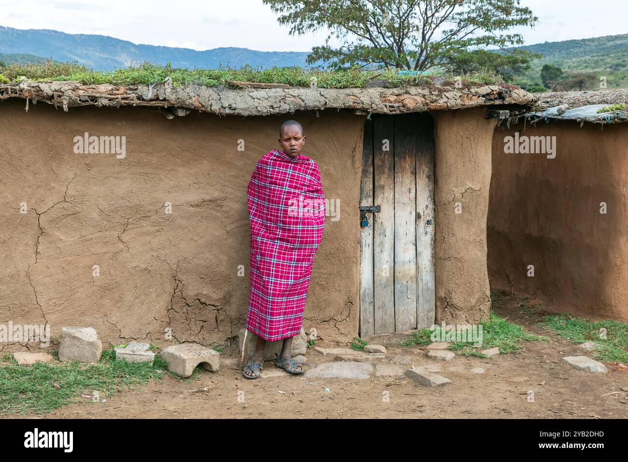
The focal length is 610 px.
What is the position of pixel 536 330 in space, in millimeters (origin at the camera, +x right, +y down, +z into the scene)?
(2393, 1068, 6555)

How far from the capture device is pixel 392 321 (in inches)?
239

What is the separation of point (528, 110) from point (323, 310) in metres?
2.83

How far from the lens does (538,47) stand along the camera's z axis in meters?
44.4

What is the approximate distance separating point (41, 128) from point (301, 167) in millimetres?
2078

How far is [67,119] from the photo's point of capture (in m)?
4.84

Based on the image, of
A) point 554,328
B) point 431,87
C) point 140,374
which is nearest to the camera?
point 140,374

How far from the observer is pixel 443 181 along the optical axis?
5945mm

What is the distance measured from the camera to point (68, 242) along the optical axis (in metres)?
4.97

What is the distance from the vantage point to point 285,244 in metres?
4.94

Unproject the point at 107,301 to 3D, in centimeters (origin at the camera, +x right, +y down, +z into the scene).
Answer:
(-173, 59, 509)

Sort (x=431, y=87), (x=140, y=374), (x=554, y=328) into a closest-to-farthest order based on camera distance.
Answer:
1. (x=140, y=374)
2. (x=431, y=87)
3. (x=554, y=328)

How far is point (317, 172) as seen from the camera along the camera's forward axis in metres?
5.09

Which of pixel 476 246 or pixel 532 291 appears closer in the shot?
pixel 476 246

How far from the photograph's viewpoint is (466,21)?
69.9ft

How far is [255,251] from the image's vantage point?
500 centimetres

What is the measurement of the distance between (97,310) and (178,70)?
7.56 feet

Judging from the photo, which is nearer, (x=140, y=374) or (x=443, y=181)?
(x=140, y=374)

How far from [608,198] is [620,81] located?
19.3m

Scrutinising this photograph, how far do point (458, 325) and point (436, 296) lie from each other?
0.36 m

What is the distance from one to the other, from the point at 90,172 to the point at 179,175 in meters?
0.71

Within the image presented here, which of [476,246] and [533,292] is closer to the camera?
[476,246]

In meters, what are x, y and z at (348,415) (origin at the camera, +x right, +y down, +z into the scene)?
(0.24, 1.28, 4.22)
